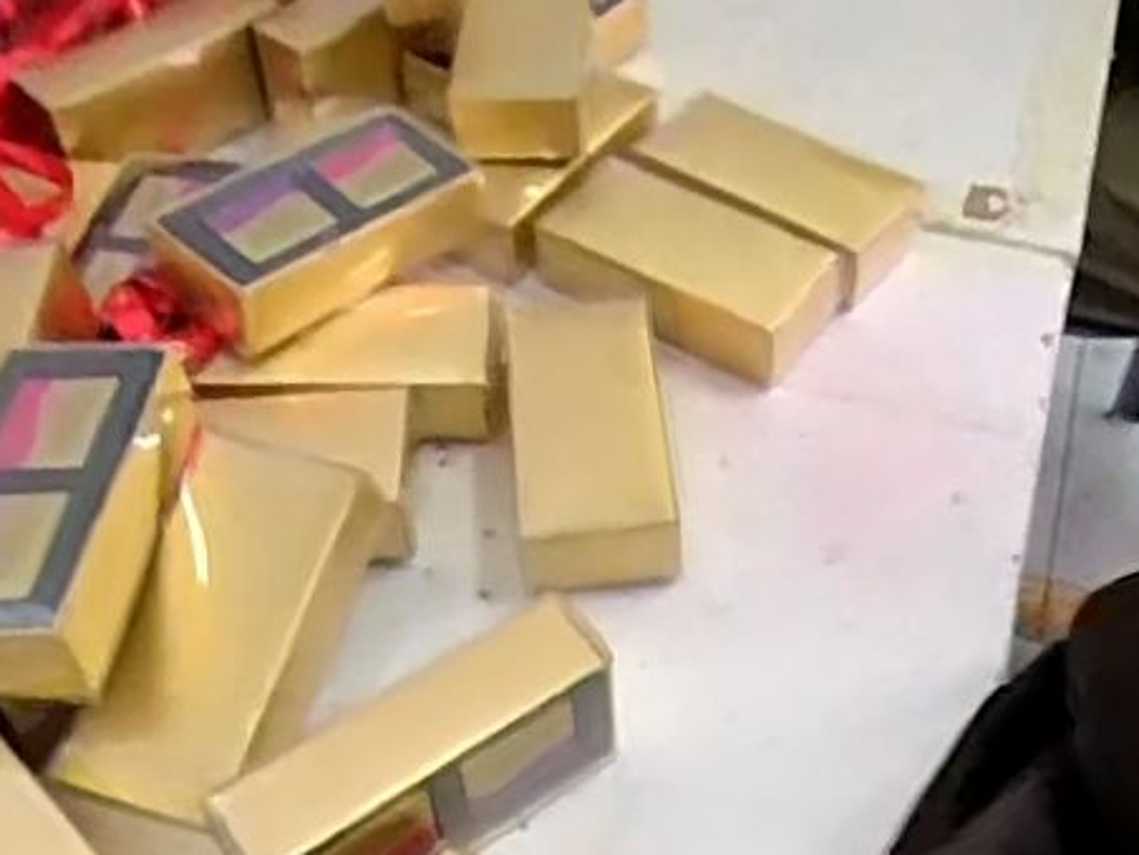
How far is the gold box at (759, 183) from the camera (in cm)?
61.1
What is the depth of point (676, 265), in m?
0.557
